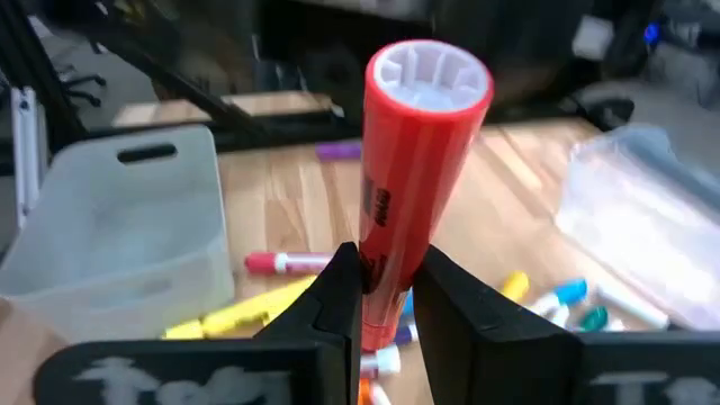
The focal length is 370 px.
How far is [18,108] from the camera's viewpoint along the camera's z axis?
0.40 metres

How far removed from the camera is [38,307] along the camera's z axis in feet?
0.73

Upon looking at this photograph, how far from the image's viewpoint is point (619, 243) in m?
0.36

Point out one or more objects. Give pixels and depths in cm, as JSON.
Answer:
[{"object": "red marker", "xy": [411, 179], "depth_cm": 5.5}]

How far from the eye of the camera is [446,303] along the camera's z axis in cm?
7.6

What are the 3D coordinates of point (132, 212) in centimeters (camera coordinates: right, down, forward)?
(-24.1, 1.1, 39.1)

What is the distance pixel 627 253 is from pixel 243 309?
35.6 centimetres

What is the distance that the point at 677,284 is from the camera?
1.056ft

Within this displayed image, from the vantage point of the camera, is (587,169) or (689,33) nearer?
(587,169)

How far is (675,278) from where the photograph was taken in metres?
0.33

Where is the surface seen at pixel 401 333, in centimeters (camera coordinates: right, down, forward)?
(3.3, 10.0, 27.7)

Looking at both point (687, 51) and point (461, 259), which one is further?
point (687, 51)

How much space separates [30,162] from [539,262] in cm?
52.9

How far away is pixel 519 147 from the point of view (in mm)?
509

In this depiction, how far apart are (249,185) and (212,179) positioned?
46 millimetres

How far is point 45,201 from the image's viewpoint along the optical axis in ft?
0.97

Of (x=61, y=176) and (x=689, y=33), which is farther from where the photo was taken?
(x=689, y=33)

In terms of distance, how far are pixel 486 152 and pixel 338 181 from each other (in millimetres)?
210
